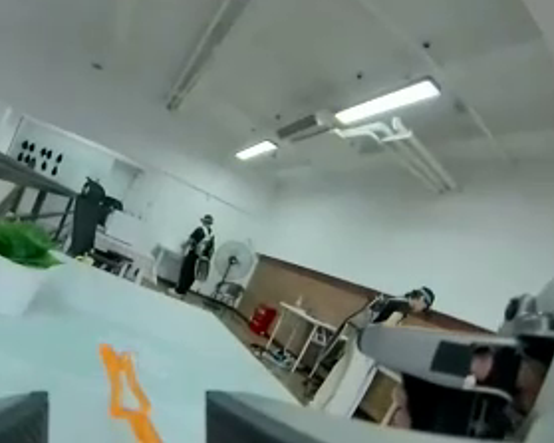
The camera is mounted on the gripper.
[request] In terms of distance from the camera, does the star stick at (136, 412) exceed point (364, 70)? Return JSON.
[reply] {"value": false}
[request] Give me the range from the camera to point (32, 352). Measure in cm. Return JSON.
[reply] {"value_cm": 28.2}
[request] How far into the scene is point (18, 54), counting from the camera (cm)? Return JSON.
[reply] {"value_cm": 363.0}
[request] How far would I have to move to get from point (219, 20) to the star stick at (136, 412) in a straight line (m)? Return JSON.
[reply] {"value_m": 3.781}
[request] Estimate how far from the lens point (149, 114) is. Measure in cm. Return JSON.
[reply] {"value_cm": 524.0}
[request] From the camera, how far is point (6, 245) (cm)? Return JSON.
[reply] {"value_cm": 31.6}
